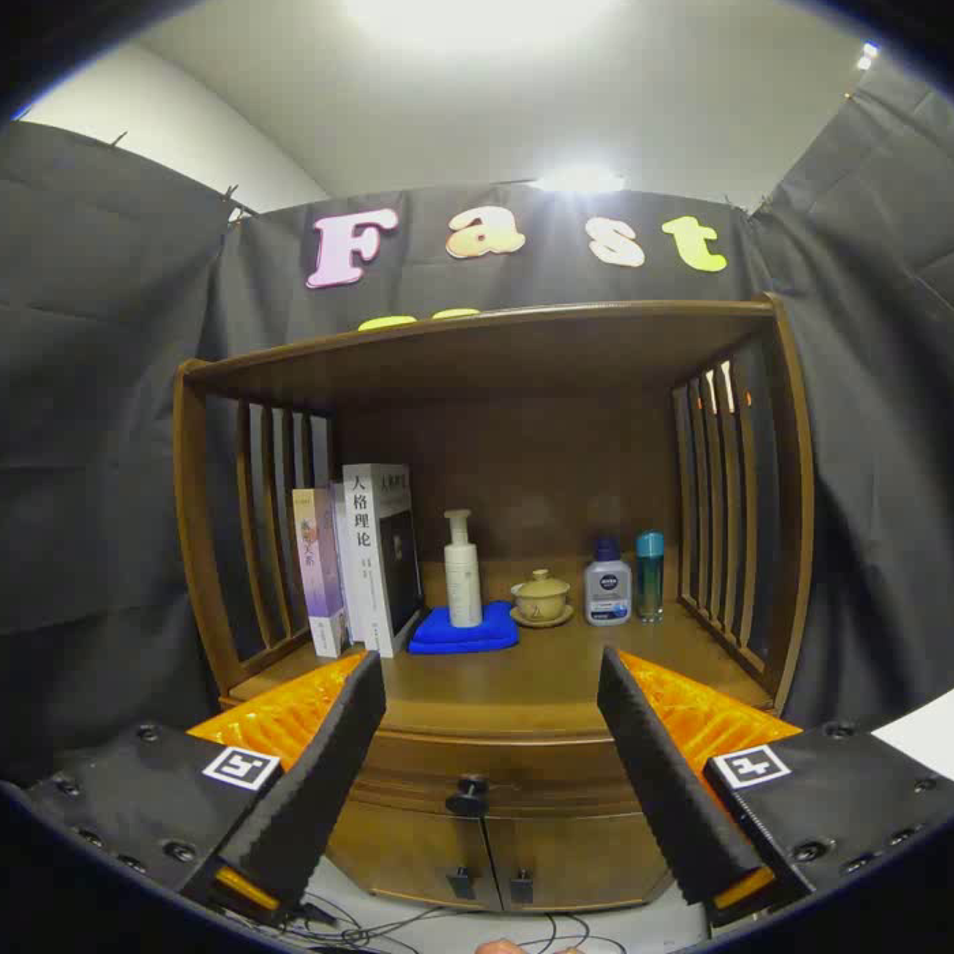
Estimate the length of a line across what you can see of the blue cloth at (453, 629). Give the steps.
Actual size ≈ 12.8 cm
Edges: (413, 633), (515, 623)
Size in pixels = √((515 - 413)² + (633 - 623)²) = 102 px
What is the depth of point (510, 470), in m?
0.675
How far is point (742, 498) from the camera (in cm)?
40.0
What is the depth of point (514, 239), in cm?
121.1
